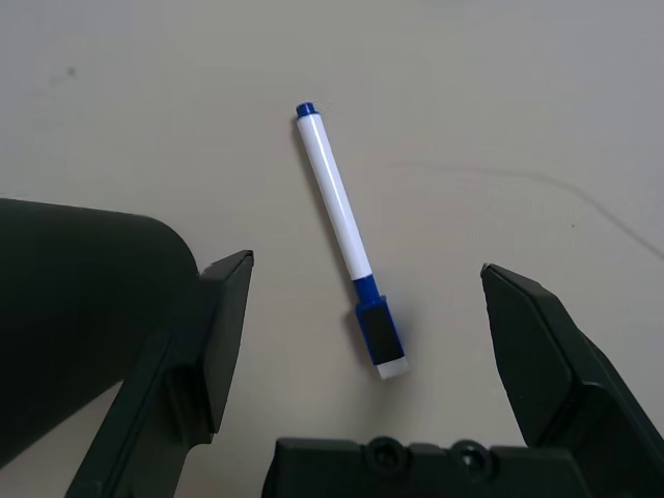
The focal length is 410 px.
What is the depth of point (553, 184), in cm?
16.4
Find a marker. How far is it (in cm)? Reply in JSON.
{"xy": [349, 236], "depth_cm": 16.9}
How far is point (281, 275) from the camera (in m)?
0.181
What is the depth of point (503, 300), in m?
0.110
